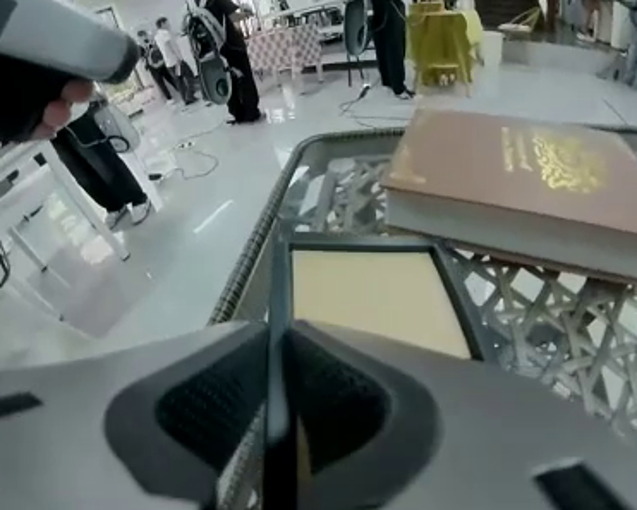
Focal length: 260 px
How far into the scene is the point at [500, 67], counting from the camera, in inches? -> The camera is 88.7 in from the point at [500, 67].
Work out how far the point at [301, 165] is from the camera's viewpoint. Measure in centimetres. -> Close to 30.4 cm.
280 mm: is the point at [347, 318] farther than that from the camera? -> No.
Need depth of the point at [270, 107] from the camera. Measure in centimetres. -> Depth: 242.5 cm.
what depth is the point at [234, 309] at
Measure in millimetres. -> It's about 186 mm away.
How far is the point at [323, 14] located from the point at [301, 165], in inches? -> roughly 156.4 in
